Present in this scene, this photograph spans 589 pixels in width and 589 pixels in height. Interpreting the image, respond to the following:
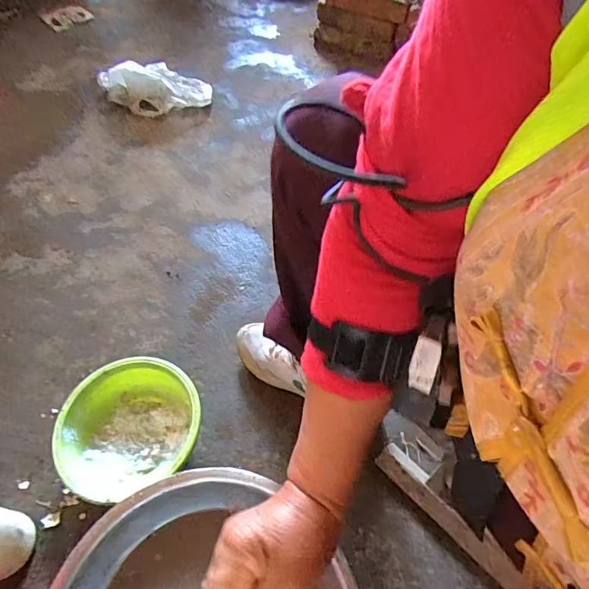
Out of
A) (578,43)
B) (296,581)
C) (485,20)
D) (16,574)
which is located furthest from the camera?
(16,574)

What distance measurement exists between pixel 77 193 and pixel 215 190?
28.7 cm

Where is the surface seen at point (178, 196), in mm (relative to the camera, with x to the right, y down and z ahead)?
(-241, -204, 924)

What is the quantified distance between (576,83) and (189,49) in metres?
1.243

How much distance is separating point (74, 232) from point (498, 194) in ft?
2.822

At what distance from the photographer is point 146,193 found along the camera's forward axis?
3.042 feet

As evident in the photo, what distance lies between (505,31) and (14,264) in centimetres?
89.7

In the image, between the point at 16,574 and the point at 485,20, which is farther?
the point at 16,574

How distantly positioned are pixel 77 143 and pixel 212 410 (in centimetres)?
72.1

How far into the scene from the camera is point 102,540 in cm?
51.0

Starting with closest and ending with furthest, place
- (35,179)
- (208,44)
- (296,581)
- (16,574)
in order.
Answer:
(296,581) → (16,574) → (35,179) → (208,44)

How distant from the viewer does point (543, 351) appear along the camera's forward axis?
0.156m

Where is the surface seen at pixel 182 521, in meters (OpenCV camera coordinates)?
(-0.142, 0.287, 0.562)

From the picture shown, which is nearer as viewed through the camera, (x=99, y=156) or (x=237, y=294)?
(x=237, y=294)

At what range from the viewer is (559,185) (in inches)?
5.73

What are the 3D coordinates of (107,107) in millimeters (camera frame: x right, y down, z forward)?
(-459, -459, 1090)

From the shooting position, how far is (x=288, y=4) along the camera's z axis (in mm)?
1468

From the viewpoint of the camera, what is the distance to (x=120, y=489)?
60.1 cm

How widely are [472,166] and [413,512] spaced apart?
529 millimetres

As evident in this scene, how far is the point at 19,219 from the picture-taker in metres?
0.883

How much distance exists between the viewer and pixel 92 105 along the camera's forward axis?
108.8cm

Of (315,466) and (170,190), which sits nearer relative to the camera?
(315,466)

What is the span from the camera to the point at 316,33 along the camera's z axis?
1.253 metres
